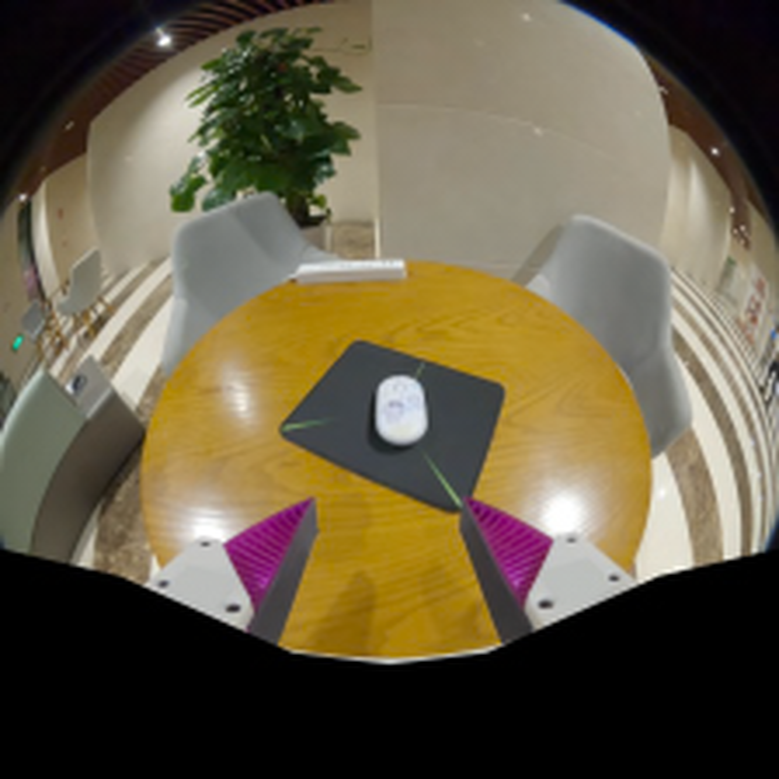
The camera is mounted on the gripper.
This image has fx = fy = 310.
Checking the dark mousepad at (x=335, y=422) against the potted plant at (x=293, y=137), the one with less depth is the dark mousepad.
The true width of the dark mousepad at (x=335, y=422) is 9 in.
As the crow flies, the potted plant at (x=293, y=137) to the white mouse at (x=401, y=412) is 53 in.
